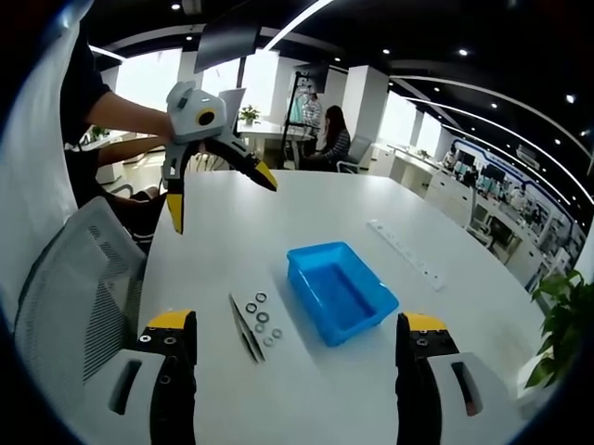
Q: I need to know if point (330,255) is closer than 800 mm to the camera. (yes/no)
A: yes
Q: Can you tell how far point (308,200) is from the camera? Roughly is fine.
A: 626 mm
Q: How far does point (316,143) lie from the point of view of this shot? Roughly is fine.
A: 2369 mm
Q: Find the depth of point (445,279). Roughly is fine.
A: 391 mm
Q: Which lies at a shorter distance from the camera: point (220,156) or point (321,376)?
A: point (321,376)
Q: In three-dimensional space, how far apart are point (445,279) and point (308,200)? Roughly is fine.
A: 474 mm
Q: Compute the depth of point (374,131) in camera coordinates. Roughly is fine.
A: 3877 mm
